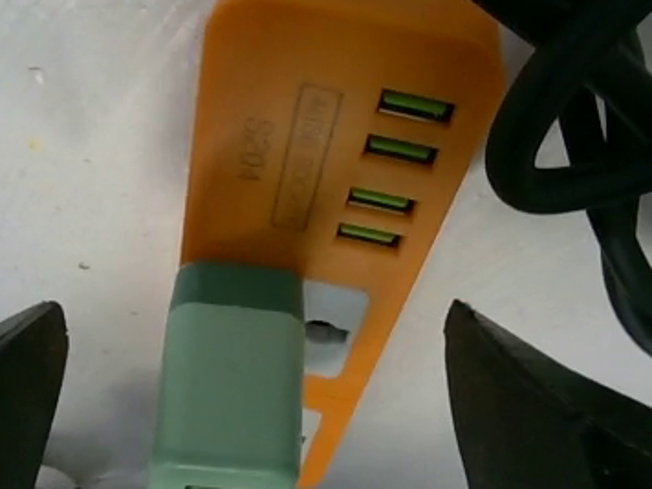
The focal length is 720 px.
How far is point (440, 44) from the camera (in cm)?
10.6
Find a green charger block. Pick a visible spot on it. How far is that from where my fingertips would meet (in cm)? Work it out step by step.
Where the fingertips would meet: at (252, 325), depth ≈ 14.9 cm
Green charger block: at (224, 464), depth ≈ 12.7 cm
Ahead = object depth − fingertip depth = 12.7 − 14.9 = -2.2 cm
Right of the fingertips ≈ -0.4 cm
Down from the fingertips ≈ 2.2 cm
Total distance = √(ahead² + right² + down²) = √((-2.2)² + (-0.4)² + 2.2²) = 3.1 cm
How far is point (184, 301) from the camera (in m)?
0.141
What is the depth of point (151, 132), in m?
0.164
